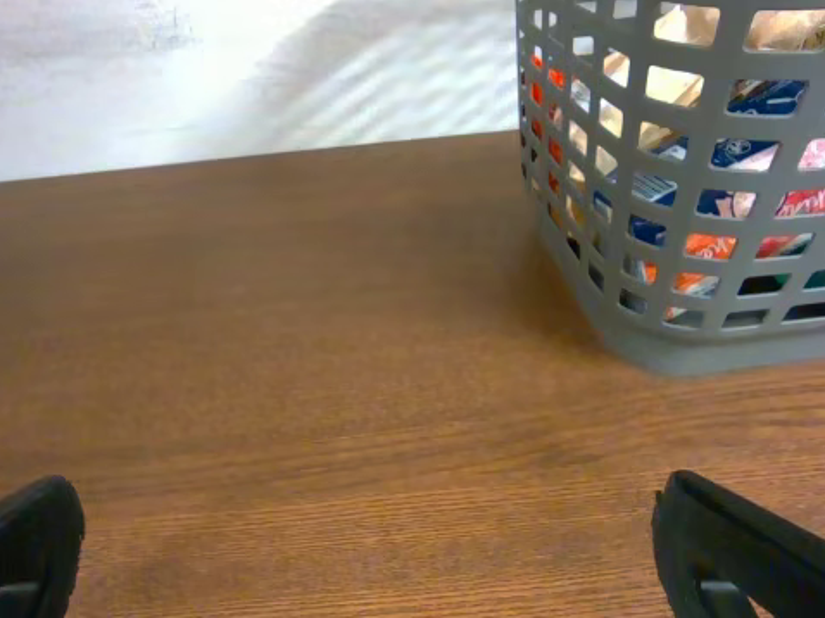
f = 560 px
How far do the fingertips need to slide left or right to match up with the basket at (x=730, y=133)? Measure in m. 0.135 m to the right
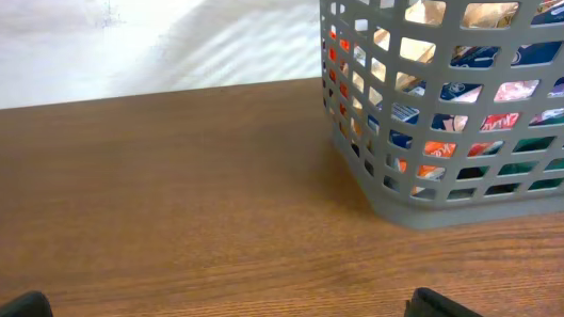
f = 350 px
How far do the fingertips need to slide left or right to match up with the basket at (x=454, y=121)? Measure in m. 0.154 m to the right
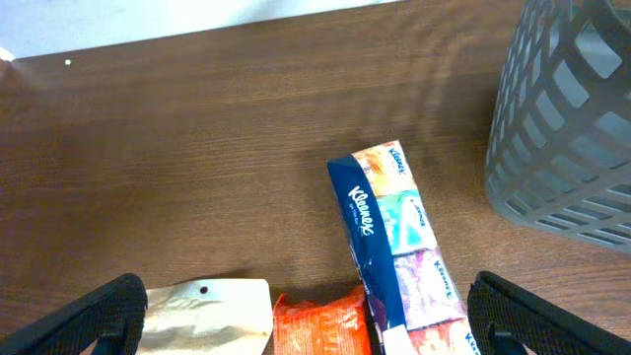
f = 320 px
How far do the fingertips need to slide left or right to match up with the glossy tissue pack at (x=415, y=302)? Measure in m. 0.076 m to the right
